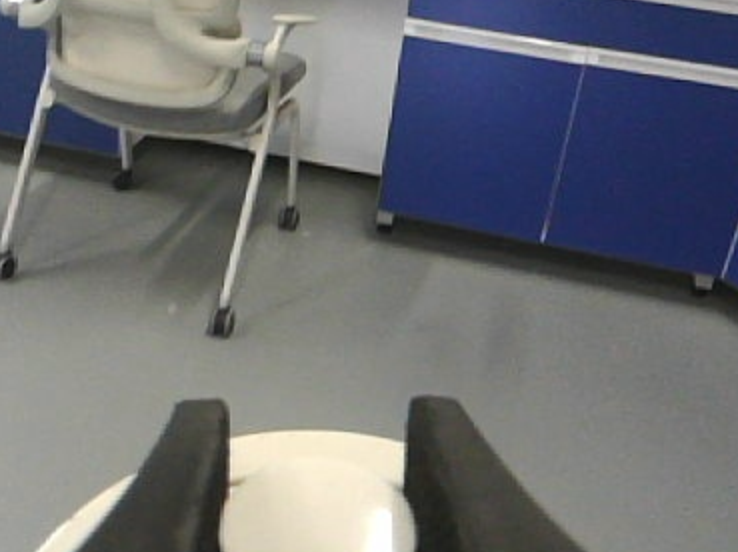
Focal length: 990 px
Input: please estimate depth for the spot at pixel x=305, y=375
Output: About 186 cm
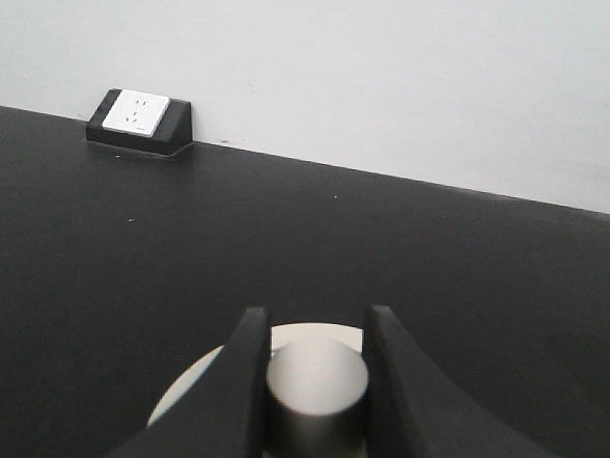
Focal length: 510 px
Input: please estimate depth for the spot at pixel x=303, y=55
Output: About 78 cm
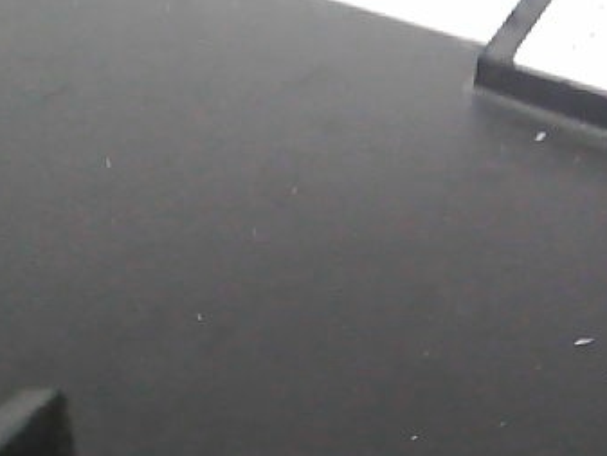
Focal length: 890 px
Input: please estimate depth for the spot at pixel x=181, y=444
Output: About 34 cm
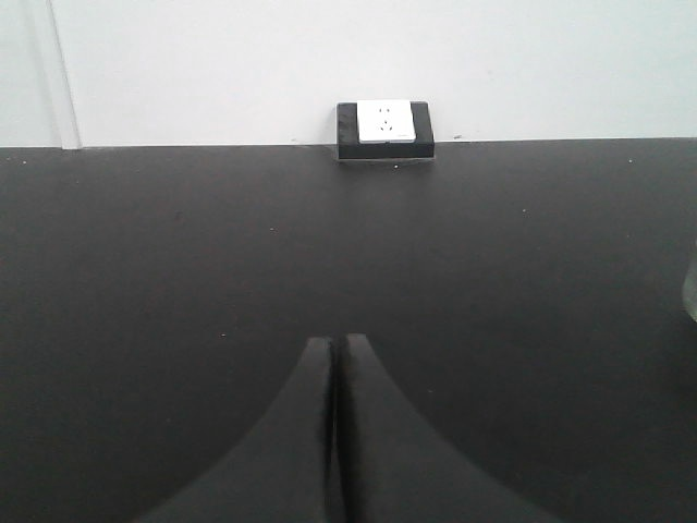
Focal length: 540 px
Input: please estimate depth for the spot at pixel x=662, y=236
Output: About 56 cm
